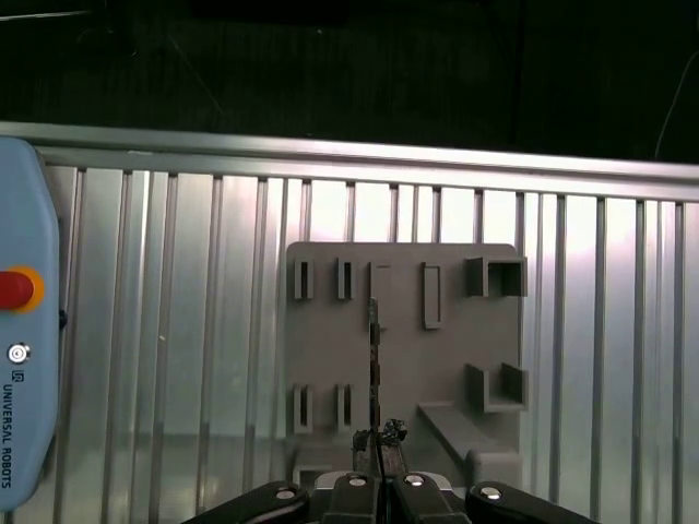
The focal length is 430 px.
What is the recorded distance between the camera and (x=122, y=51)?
116.3 centimetres

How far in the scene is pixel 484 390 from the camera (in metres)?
0.348

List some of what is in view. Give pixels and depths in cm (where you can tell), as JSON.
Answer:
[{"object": "red button", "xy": [13, 288], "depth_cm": 31.8}, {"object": "tray", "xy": [448, 361], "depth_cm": 38.5}, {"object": "stick", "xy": [374, 361]}]

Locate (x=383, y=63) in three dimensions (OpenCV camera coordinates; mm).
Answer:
(96, -571, 1210)

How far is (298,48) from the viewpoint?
3.925ft

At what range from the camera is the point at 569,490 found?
1.288ft

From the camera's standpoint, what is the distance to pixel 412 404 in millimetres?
382

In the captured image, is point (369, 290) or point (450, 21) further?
point (450, 21)

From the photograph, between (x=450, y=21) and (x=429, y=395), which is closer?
(x=429, y=395)

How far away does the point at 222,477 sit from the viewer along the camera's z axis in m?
0.375

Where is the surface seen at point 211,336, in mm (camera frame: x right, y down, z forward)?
(-121, 61, 378)

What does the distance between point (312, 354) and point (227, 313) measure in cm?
8.3

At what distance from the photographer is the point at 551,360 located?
39.7cm

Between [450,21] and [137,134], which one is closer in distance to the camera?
[137,134]

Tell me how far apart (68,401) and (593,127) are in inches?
55.38

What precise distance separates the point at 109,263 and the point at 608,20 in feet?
4.993

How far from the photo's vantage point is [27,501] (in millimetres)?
363

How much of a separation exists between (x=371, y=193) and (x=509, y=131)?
3.269ft
